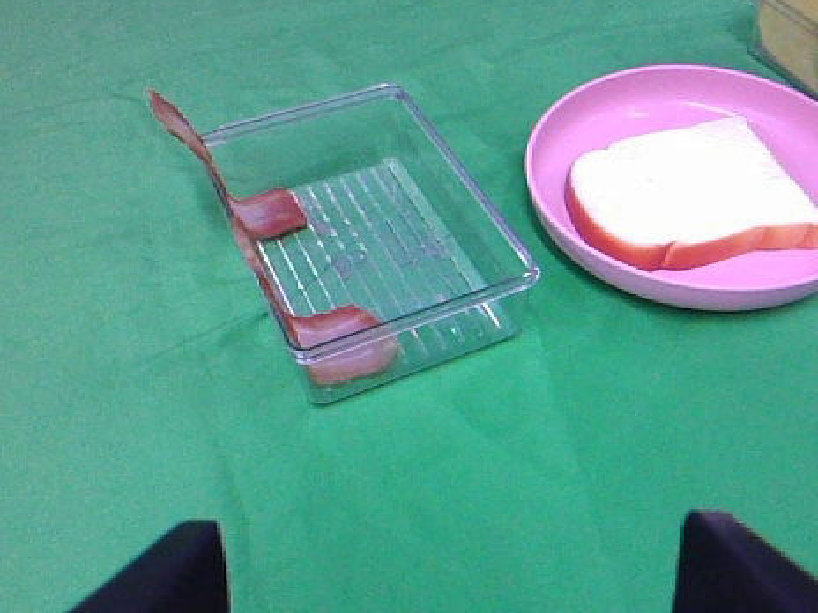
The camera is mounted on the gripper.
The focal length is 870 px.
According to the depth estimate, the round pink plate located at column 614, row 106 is 58 cm from the camera.
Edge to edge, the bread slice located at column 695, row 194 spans 13 cm.
